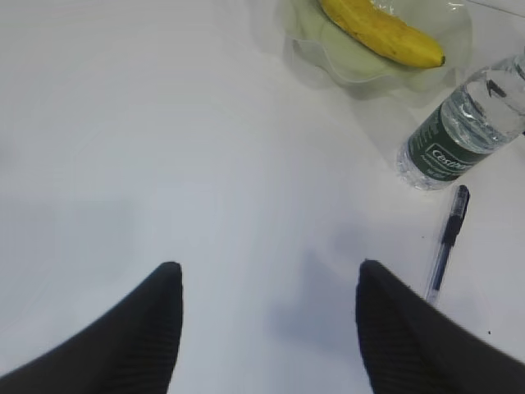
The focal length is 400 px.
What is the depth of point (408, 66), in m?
0.452
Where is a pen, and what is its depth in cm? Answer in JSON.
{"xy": [462, 197], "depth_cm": 40.0}
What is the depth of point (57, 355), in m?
0.072
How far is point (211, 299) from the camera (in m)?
0.325
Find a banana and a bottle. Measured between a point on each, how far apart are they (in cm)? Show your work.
Banana: pixel (374, 28), depth ≈ 44.4 cm
Bottle: pixel (480, 118), depth ≈ 30.6 cm
Gap across the image ≈ 12.8 cm
Depth gap = 44.4 - 30.6 = 13.8 cm
Distance = sqrt(gap across the image^2 + depth gap^2) = sqrt(12.8^2 + 13.8^2) = 18.8 cm
